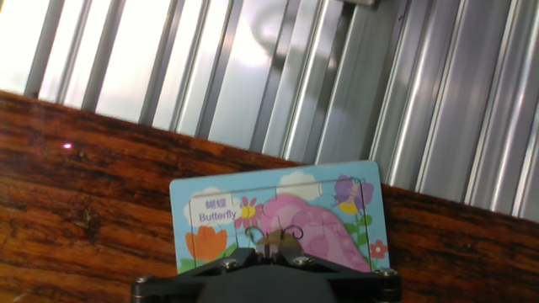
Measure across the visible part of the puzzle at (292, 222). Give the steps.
Physical span ≈ 14.7 cm
Opposite edges: (174, 234), (382, 214)
Apparent span = √((382 - 174)² + (234 - 214)²) = 209 px
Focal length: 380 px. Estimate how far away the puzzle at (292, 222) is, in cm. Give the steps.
Depth = focal length · physical span / apparent span = 380 · 14.7 / 209 = 26.7 cm
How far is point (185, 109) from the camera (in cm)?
27.2
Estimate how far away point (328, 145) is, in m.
0.278
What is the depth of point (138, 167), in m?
0.267
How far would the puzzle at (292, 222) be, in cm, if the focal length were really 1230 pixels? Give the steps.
Depth = focal length · physical span / apparent span = 1230 · 14.7 / 209 = 86.5 cm
